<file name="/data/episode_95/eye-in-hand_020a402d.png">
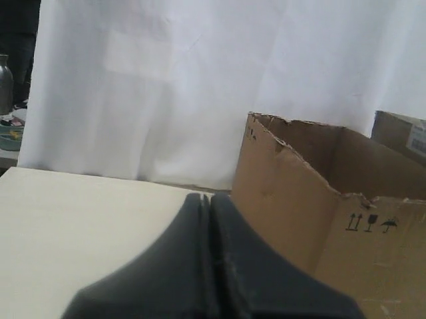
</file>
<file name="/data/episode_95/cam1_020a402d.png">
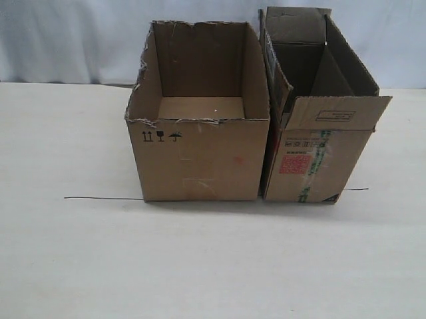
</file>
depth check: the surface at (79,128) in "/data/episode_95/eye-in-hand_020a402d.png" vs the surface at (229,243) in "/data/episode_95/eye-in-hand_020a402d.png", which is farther I think the surface at (79,128) in "/data/episode_95/eye-in-hand_020a402d.png".
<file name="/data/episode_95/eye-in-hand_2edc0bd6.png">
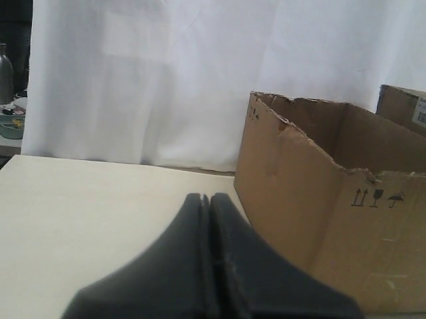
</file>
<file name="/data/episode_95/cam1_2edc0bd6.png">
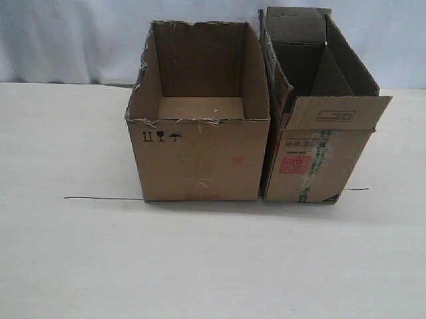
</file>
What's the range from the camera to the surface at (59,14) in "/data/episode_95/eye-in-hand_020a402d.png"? Somewhere near 22 inches.
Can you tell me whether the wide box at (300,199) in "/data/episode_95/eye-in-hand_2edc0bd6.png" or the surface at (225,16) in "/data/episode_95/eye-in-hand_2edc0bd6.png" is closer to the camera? The nearer one is the wide box at (300,199) in "/data/episode_95/eye-in-hand_2edc0bd6.png".
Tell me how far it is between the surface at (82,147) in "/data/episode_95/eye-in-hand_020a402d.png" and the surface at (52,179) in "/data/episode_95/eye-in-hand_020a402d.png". approx 3 inches
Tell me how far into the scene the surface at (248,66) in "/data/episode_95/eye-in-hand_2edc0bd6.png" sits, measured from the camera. The depth is 26 inches.
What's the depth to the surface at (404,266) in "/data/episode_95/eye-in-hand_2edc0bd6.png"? Roughly 15 inches from the viewpoint.
